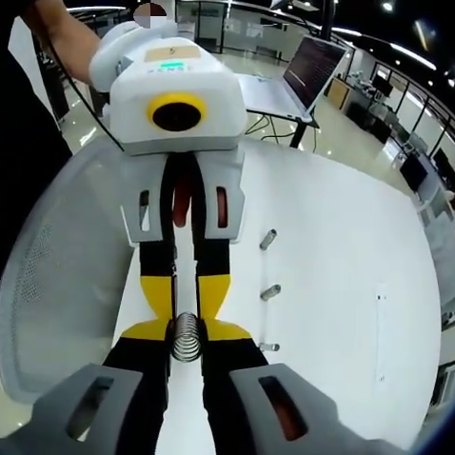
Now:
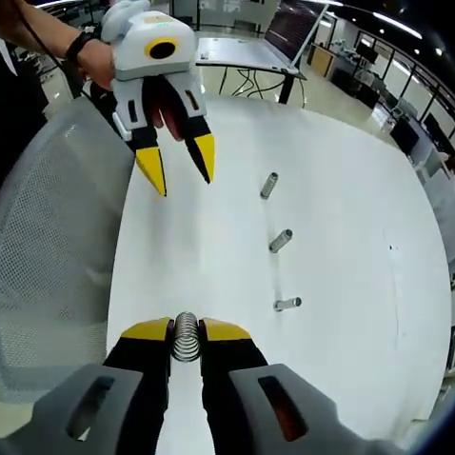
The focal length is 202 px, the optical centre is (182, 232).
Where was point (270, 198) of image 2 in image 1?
[268, 250]
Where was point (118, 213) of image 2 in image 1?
[129, 245]
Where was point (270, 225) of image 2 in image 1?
[264, 274]
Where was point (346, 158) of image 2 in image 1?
[348, 209]
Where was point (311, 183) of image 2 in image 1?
[310, 235]
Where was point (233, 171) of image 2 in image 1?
hidden
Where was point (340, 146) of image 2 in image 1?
[345, 195]
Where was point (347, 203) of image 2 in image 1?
[342, 255]
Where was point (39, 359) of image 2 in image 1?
[46, 365]
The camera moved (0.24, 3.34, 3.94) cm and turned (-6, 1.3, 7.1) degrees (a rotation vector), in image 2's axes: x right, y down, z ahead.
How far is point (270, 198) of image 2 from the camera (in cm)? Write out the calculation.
In image 1: (268, 250)
Lens distortion: too large to triangulate
Depth: about 33.0 cm
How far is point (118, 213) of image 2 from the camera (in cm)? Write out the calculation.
In image 1: (129, 245)
Lens distortion: small
Without the rotation = (129, 245) rotated by (6, -1.3, -7.1) degrees = (125, 231)
Shift in y = 231 - 213 = 18 px
Pixels from centre = 231 - 232 = -1 px
Depth = (focal length * move down - pixels from centre * move ahead) / shift = (202 * 3.34 - (-1) * 3.94) / 18 = (674.68 - (-3.94)) / 18 = 678.62 / 18 = 37.7 cm
